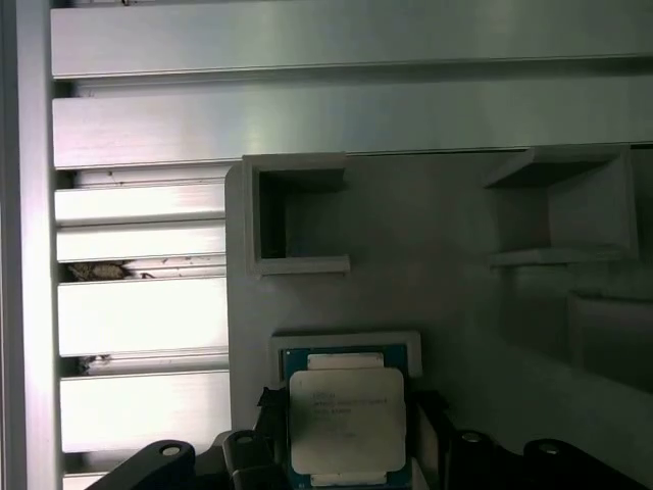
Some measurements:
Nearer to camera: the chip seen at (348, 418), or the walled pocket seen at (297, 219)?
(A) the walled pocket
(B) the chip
B
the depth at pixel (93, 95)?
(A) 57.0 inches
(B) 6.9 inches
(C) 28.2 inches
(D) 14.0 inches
B
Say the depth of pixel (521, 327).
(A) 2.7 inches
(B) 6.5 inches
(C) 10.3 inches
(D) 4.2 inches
B
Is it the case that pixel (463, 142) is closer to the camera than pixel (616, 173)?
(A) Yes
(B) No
B
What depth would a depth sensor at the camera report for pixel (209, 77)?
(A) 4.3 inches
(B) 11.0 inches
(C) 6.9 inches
C
